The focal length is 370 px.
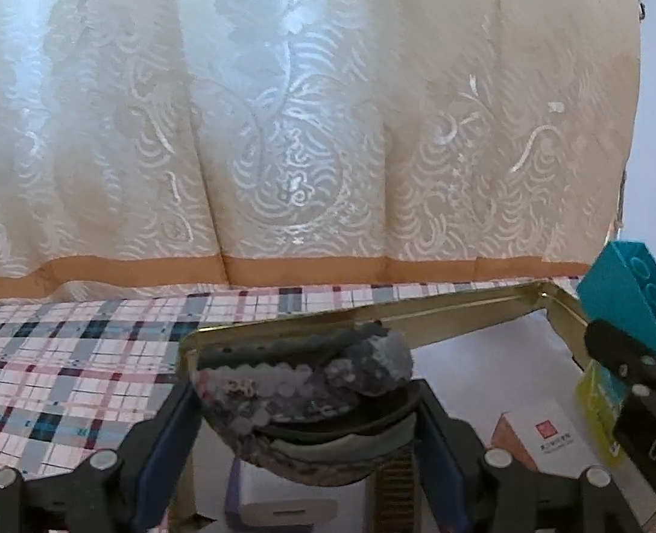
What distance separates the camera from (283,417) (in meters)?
0.089

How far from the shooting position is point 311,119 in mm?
263

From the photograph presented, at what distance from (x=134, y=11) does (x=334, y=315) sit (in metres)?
0.262

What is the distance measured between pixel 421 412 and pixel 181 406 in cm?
6.7

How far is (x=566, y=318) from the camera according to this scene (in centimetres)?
25.4

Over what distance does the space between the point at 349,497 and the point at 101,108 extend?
31.6cm

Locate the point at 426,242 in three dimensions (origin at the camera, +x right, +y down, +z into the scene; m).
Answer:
(0.093, -0.023, 0.338)

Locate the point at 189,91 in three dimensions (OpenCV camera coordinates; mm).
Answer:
(-104, -137, 248)

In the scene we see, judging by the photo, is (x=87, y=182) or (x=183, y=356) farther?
(x=87, y=182)

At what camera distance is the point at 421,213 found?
1.063 feet

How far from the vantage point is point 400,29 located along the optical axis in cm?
24.9

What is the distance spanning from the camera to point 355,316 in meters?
0.233

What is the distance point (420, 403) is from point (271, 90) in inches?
9.33

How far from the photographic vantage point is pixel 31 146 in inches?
9.97

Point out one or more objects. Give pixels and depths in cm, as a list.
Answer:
- plaid tablecloth [29, 374]: 21.0 cm
- grey sequined pouch [306, 392]: 9.7 cm
- cream curtain [252, 90]: 25.0 cm
- brown comb [394, 512]: 13.4 cm
- shallow gold-rimmed tray [463, 304]: 25.9 cm

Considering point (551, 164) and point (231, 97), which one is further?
point (551, 164)

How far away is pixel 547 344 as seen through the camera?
0.842 feet

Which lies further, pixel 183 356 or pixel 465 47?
pixel 465 47
